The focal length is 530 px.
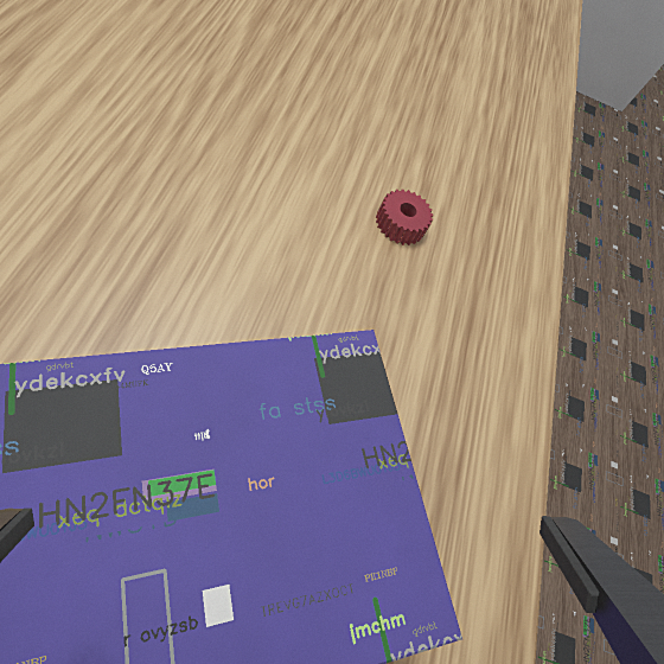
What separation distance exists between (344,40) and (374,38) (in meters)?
0.03

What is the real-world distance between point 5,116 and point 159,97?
4.28 inches

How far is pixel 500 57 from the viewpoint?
570 mm

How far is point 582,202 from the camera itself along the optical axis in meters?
1.93

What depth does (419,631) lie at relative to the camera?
0.647 ft

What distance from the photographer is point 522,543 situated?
0.32 metres

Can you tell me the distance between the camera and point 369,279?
387mm

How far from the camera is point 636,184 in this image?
2.06 metres

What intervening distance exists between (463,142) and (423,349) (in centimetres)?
22.6

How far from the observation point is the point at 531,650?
29.5 centimetres

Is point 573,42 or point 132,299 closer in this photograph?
point 132,299

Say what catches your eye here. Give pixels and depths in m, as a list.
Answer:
- gear [401, 224]: 0.396 m
- box [216, 509]: 0.199 m

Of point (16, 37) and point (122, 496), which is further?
point (16, 37)

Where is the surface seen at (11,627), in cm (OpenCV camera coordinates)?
(-10.1, 9.3, 16.8)

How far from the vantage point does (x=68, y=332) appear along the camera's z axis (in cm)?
31.2

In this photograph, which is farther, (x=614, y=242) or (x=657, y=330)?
(x=614, y=242)

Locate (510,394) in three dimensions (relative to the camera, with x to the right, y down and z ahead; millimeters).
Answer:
(124, 43, 371)

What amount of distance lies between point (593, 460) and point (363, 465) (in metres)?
1.42
